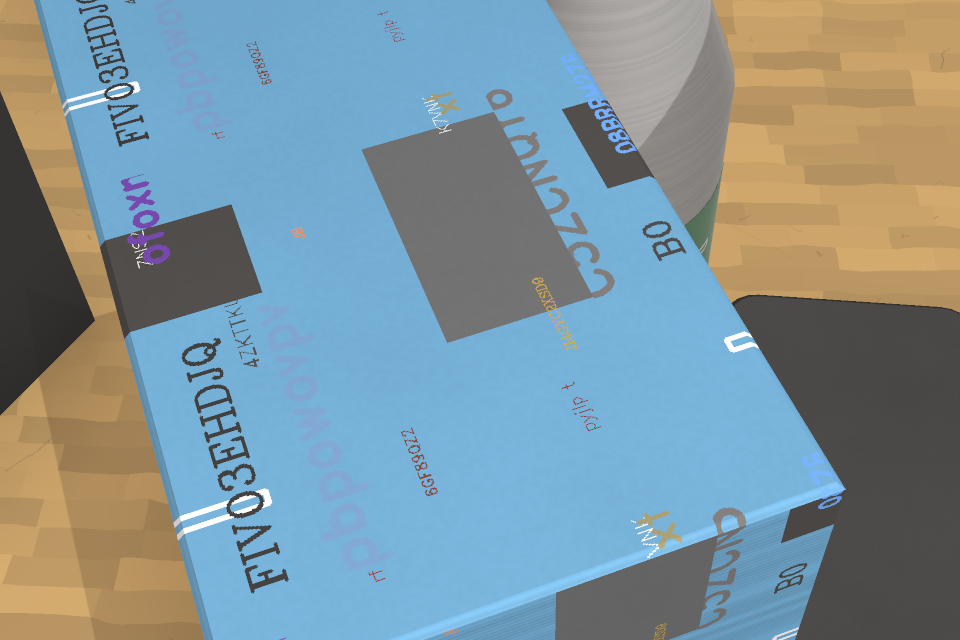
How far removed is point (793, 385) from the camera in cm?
39.6

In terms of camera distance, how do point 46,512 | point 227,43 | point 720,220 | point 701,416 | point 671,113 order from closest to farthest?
point 701,416 < point 227,43 < point 671,113 < point 46,512 < point 720,220

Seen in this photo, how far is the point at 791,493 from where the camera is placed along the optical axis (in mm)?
135

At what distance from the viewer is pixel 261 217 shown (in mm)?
159

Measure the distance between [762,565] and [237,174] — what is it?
0.07m

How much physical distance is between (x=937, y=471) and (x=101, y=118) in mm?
276

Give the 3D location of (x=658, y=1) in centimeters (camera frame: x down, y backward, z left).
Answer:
(-5.8, -25.5, -3.2)

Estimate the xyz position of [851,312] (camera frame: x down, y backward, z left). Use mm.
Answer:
(-2, -411, -109)

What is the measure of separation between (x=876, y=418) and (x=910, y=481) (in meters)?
0.02

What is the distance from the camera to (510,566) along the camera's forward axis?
132 millimetres

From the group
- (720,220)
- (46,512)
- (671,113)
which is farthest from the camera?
(720,220)

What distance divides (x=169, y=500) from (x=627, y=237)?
0.06 metres

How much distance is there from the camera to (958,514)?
0.37 m

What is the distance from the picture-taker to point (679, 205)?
286mm

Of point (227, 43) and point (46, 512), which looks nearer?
point (227, 43)

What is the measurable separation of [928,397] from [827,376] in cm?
2.8

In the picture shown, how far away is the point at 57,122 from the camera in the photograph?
48.2 centimetres

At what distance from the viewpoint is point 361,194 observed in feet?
0.53

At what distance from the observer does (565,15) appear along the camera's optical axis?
0.833 ft

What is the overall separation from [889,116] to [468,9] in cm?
32.4

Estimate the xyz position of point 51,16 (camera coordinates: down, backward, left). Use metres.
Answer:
(-0.039, -0.181, 0.055)

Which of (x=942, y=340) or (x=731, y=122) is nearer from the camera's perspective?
(x=942, y=340)
